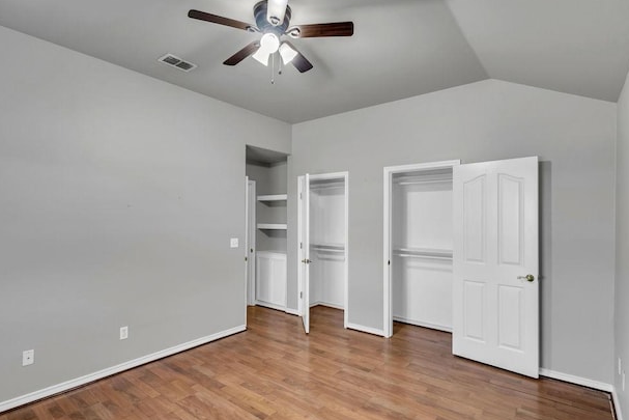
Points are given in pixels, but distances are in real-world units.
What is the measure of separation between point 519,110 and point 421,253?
2.04 metres

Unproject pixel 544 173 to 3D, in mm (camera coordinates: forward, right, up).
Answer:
(3185, 2190, 344)

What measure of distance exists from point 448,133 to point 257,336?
3.35 m

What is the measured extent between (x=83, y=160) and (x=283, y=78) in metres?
2.04

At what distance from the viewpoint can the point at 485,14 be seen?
215cm

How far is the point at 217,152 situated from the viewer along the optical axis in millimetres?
4078

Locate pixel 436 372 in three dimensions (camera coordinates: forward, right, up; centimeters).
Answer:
(319, 118, -157)

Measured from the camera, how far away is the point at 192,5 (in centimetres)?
225

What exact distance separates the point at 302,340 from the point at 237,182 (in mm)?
2156

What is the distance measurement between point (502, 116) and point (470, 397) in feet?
8.77

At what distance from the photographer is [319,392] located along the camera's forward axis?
2.81 m

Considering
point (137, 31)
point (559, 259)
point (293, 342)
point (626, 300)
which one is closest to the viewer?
point (626, 300)

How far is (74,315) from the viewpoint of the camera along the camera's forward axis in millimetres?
2856

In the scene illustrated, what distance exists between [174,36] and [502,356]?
413cm

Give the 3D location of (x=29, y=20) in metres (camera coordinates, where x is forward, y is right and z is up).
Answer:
(2.44, -2.12, 1.41)

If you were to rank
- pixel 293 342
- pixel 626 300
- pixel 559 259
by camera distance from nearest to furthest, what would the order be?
pixel 626 300, pixel 559 259, pixel 293 342

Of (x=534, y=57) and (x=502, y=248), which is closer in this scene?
(x=534, y=57)

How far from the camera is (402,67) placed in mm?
3179

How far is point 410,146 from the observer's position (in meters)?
4.05

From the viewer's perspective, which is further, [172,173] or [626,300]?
[172,173]

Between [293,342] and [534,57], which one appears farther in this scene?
[293,342]

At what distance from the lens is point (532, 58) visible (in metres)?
2.63

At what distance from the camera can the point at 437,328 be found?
443 cm
